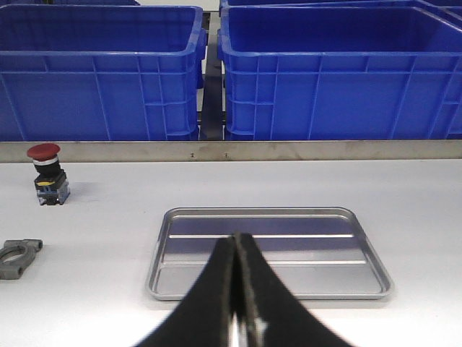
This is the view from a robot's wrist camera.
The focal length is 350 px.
distance camera the grey clamp block
[mm] 354
What lateral offset separates the silver-grey tray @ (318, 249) from the gripper's fingertips (mm)? Count right as positive. +95
What's the lateral misalignment of the red-capped push button relative to the jaws (mm)? Positive means right. -241
In the left-right direction, how far is the grey clamp block from the fingers (mm)? Count right as positive. -219
wrist view, fingers at the grey clamp block, up or down? down
Question for the scene: gripper goes 200 mm ahead in its facing direction — is the silver-grey tray still beyond it? (yes/no) yes
